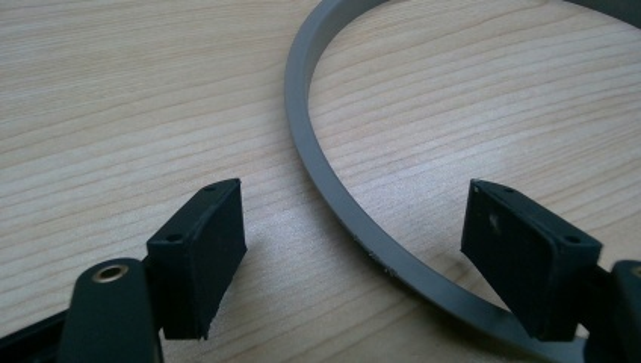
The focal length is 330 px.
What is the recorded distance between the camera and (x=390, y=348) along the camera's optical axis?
0.092 meters

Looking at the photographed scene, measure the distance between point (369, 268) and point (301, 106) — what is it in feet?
0.202

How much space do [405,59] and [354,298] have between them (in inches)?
4.56

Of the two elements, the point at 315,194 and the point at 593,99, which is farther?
the point at 593,99

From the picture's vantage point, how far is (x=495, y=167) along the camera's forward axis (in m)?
0.126

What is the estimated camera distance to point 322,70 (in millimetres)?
153

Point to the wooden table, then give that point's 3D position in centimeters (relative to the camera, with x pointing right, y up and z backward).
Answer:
(114, 91), at (-9.2, 4.1, -14.6)

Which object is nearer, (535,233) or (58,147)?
(535,233)

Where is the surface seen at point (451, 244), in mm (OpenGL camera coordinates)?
(44, -21, -109)

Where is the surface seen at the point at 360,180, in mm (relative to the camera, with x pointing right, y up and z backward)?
(15, 1, -122)

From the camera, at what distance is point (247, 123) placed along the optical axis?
0.446 ft

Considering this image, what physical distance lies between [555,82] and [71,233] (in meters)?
0.208

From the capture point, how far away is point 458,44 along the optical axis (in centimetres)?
16.5

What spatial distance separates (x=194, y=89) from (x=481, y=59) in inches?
5.40

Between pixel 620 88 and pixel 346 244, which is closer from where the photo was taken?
pixel 346 244

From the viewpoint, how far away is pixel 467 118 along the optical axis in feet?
0.455

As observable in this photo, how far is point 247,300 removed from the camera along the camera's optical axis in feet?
0.325

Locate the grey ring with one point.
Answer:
(333, 188)

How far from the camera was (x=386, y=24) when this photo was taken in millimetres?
173
